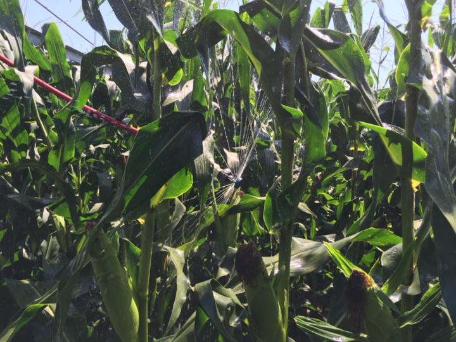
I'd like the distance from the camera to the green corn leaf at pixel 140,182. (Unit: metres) Approximately 0.824 m.
